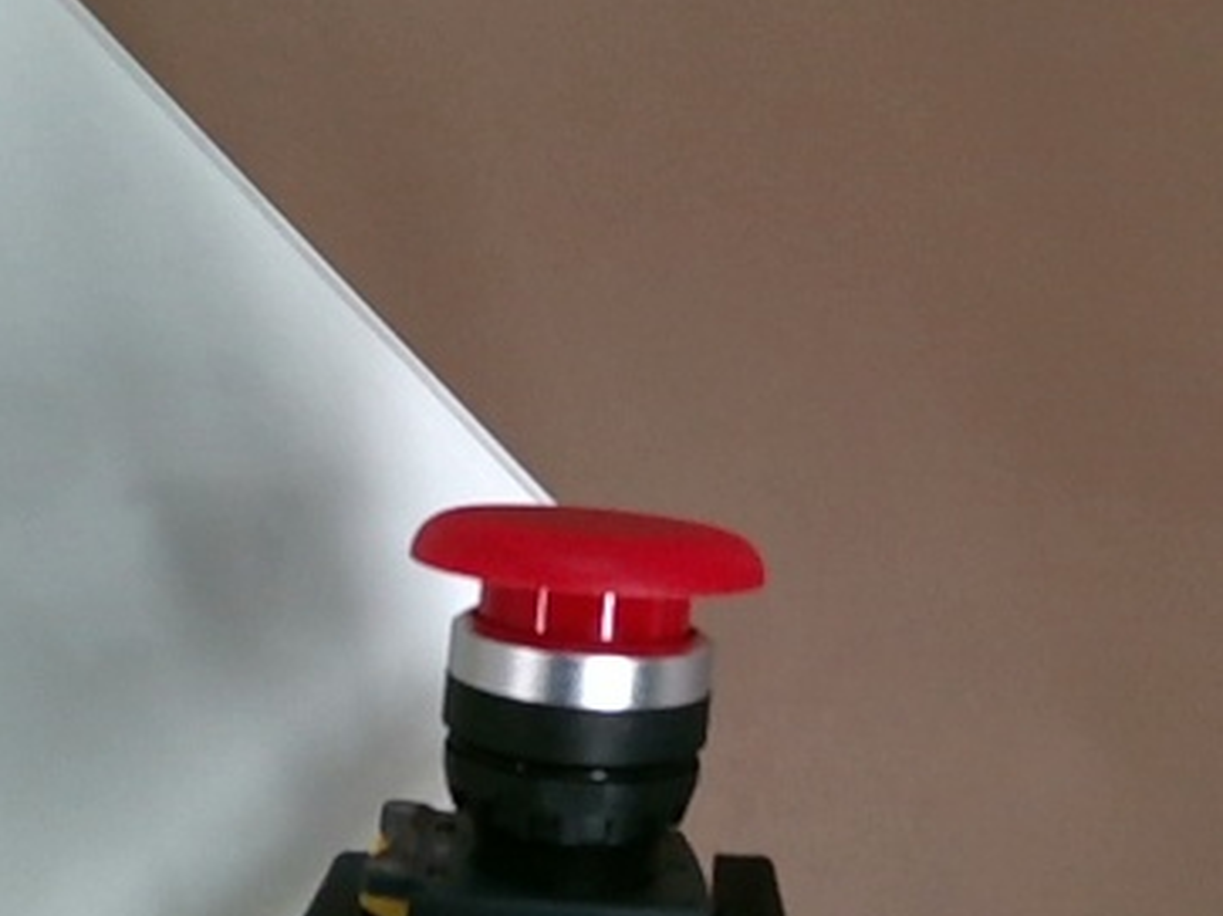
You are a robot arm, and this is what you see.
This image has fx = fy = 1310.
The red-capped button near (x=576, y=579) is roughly 1.6 cm across.
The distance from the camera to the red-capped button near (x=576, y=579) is 13.9 cm.
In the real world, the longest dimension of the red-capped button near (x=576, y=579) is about 3.5 cm.
